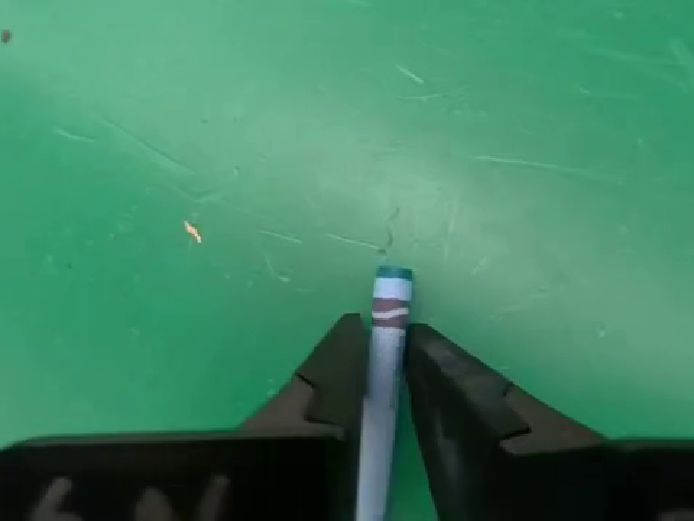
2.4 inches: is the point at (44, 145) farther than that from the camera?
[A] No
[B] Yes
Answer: [B] Yes
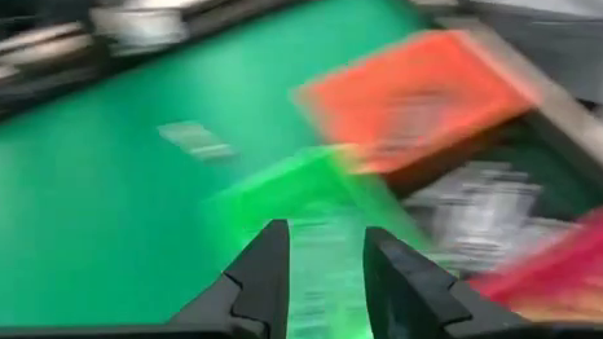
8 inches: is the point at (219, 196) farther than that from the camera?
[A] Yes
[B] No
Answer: [A] Yes
